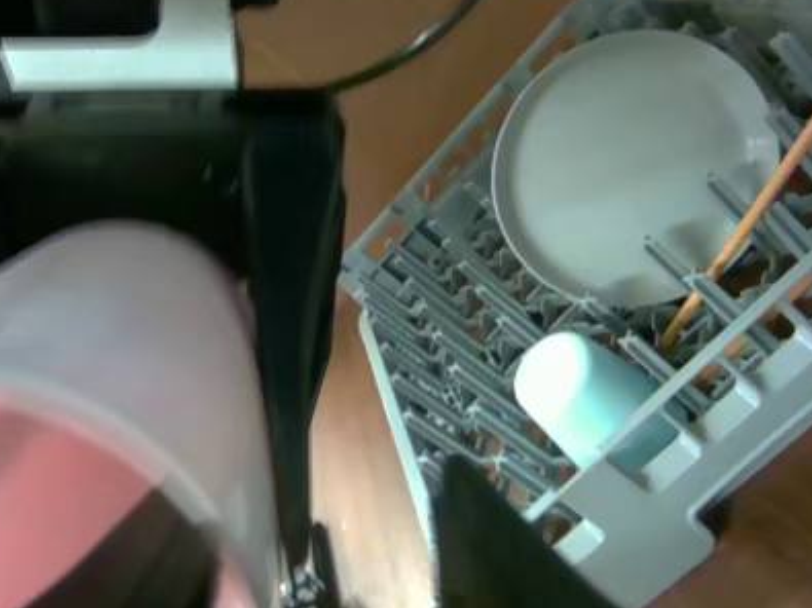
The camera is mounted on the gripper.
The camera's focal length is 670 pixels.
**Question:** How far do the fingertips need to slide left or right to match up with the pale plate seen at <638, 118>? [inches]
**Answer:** Right by 8 inches

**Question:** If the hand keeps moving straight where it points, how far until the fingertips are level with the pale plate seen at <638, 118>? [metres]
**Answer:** 0.38 metres

